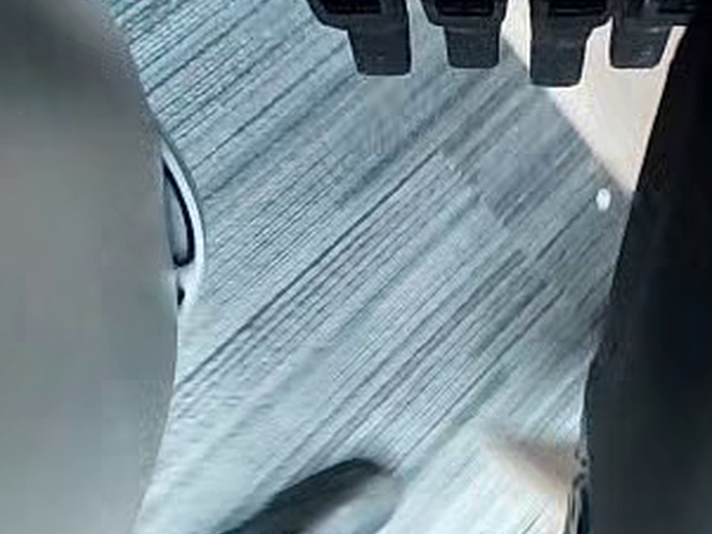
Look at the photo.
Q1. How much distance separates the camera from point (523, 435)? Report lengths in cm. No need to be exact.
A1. Point (523, 435) sits about 66 centimeters away.

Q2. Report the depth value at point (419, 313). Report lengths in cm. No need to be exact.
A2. 63 centimeters.

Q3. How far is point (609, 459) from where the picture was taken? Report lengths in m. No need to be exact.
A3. Roughly 0.07 meters from the viewpoint.

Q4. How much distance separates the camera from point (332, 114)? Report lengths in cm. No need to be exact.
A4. 60 centimeters from the camera.

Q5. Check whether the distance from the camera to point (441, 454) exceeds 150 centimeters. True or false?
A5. false

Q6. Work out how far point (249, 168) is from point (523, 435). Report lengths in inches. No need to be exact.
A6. approx 13 inches

